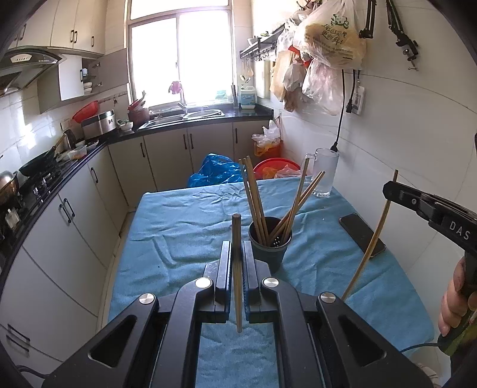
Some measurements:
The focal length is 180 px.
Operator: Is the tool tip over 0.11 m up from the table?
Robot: Yes.
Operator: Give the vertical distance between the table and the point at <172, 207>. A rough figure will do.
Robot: 0.00 m.
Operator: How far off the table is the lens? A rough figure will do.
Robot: 0.34 m.
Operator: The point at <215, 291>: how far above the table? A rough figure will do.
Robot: 0.26 m.
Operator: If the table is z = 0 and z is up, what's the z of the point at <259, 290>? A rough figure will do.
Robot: 0.26 m.
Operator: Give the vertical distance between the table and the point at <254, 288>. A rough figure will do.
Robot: 0.26 m.
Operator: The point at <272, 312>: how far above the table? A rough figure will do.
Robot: 0.26 m.
